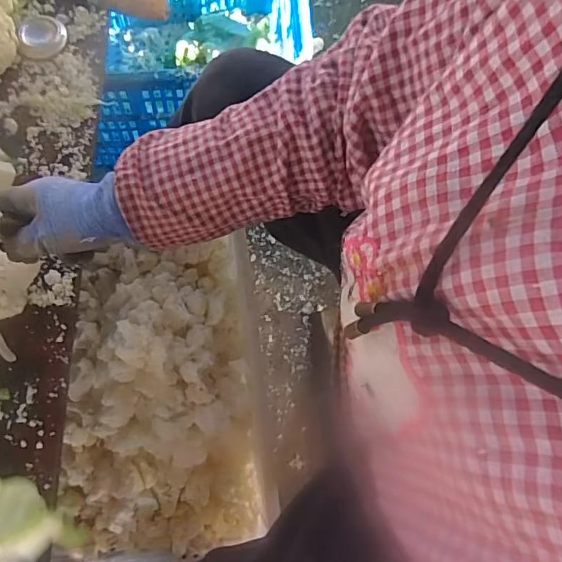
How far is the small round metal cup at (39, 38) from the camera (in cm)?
55.2
